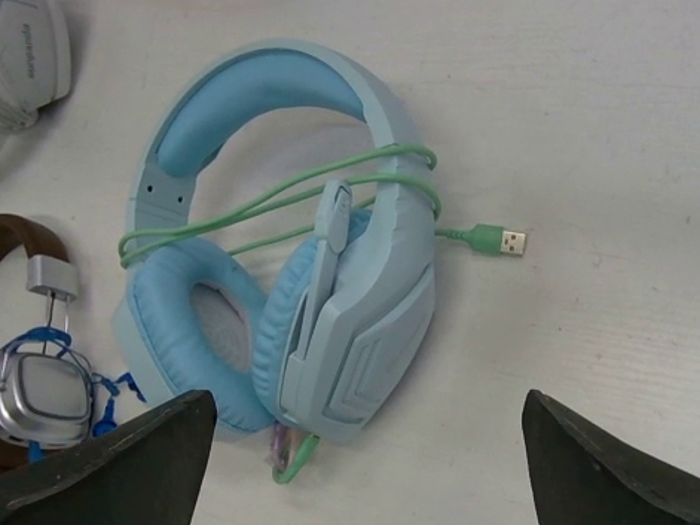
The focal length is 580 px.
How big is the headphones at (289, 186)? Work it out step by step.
Physical span ≈ 19.3 cm
Edges: (259, 429), (307, 44)
Span in the image = √((307 - 259)² + (429 - 44)²) = 388 px
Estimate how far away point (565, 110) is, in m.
0.321
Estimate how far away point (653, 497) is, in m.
0.084
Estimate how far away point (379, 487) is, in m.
0.325
